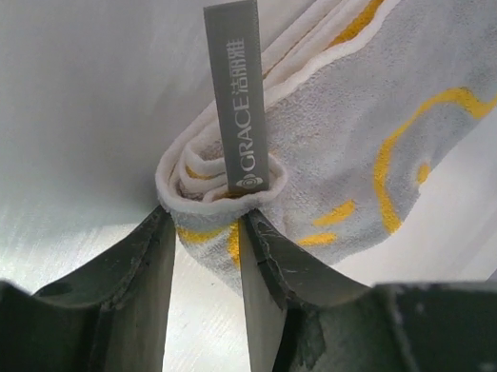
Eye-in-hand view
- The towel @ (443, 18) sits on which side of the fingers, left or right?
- Right.
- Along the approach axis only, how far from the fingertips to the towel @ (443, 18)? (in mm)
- 82 millimetres.
